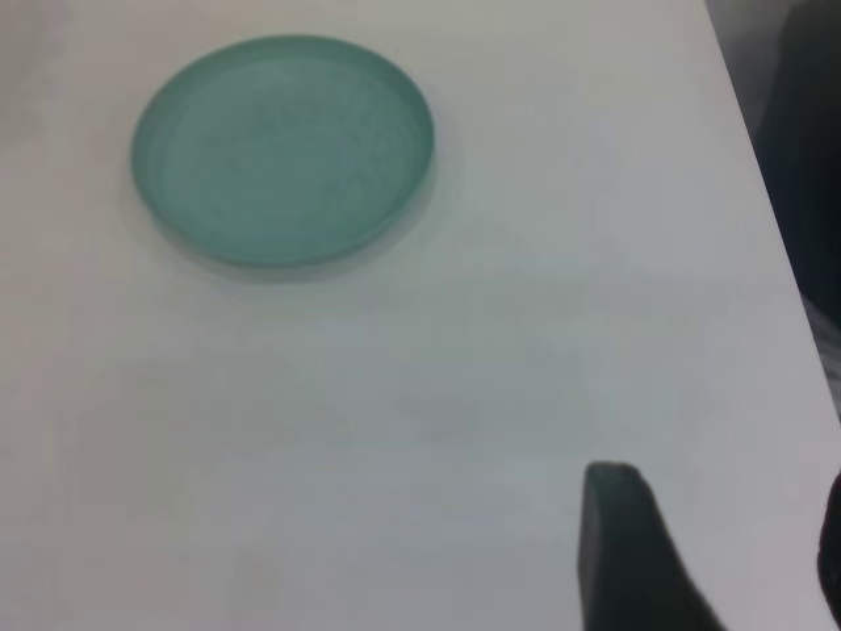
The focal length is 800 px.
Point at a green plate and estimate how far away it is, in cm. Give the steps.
Position in the image: (281, 151)
Edge pixels: (133, 151), (431, 151)
Apparent size = 431 - 133 = 298 px
Physical size ~ 20.4 cm
Distance = focal length * physical size / apparent size = 800 * 20.4 / 298 = 54.8 cm
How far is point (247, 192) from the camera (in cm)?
54.1
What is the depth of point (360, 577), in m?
0.419
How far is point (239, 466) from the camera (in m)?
0.449
